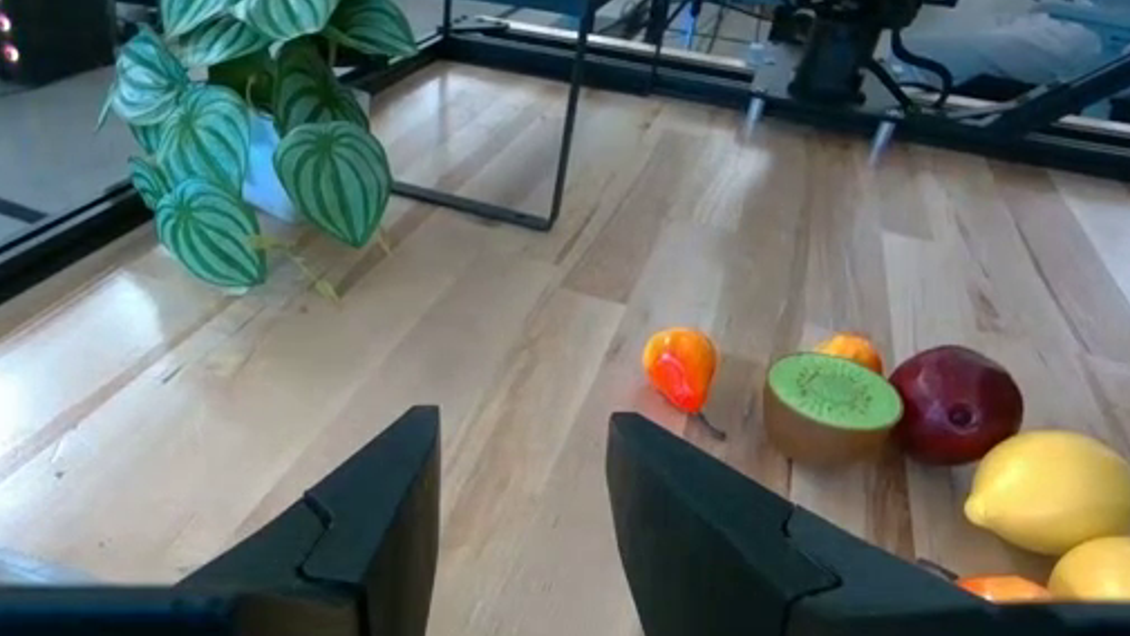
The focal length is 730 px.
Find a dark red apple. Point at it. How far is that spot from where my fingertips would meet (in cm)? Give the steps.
Where the fingertips would meet: pixel (529, 456), depth ≈ 11.0 cm
Dark red apple: pixel (954, 404), depth ≈ 27.8 cm
Forward = object depth - fingertip depth = 27.8 - 11.0 = 16.8 cm
Right of the fingertips ≈ 18.1 cm
Down from the fingertips ≈ 1.0 cm
Distance = sqrt(forward^2 + right^2 + down^2) = sqrt(16.8^2 + 18.1^2 + 1.0^2) = 24.7 cm
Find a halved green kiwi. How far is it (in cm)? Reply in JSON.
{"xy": [829, 404], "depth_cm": 28.0}
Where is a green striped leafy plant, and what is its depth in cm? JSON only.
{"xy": [242, 110], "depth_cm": 34.6}
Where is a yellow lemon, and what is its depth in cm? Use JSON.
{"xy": [1048, 489], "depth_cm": 24.7}
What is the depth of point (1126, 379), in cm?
36.0
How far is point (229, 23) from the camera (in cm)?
36.6
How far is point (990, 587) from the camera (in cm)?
22.0
